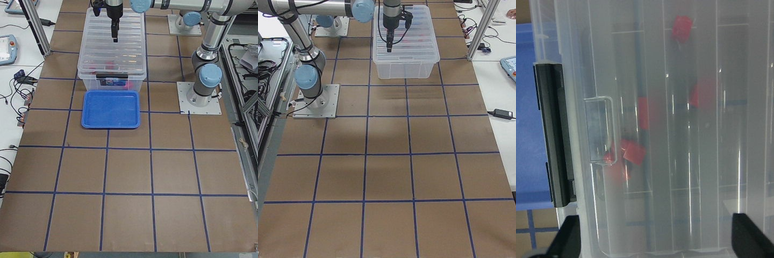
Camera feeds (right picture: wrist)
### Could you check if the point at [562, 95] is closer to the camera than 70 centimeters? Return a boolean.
True

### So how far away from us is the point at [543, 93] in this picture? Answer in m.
Approximately 0.294 meters.

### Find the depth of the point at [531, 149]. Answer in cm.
Approximately 47.4 centimeters.

